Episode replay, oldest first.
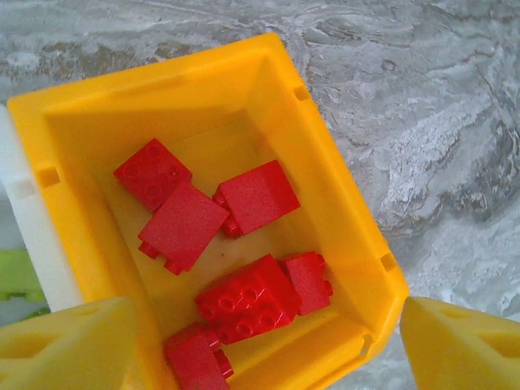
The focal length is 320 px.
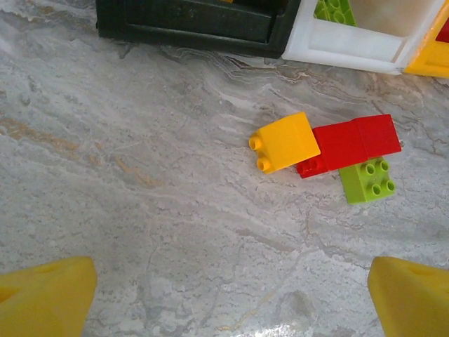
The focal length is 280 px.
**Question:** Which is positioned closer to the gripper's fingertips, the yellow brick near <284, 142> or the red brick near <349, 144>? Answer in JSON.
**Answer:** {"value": "yellow brick"}

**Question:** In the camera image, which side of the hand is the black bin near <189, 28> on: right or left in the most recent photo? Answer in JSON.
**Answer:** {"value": "left"}

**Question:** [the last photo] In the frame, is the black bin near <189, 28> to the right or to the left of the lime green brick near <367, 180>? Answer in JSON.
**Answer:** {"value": "left"}

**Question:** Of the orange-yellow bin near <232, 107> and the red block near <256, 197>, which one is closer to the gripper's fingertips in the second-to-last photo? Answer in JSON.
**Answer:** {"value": "red block"}

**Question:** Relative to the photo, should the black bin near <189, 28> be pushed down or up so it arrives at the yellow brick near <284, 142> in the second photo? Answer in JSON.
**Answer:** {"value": "down"}

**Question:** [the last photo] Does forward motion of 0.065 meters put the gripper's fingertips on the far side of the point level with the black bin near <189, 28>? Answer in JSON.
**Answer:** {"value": false}

